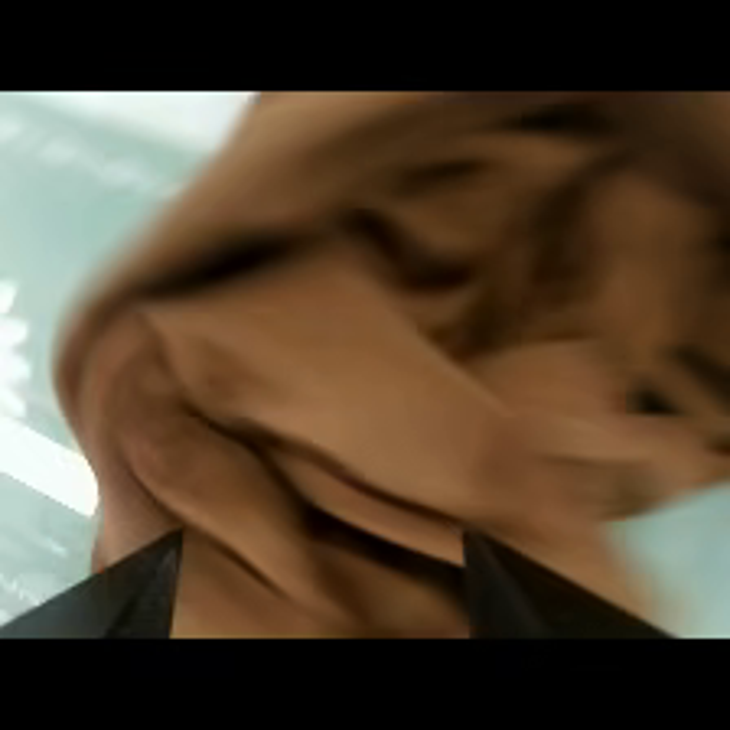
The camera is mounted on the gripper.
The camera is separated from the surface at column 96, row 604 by 144 mm.
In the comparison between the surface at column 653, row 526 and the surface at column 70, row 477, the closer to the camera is the surface at column 653, row 526.
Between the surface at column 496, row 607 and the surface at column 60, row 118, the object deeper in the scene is the surface at column 60, row 118.
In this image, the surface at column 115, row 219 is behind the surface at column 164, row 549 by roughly 169 mm.
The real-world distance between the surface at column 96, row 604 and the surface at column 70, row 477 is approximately 266 mm.
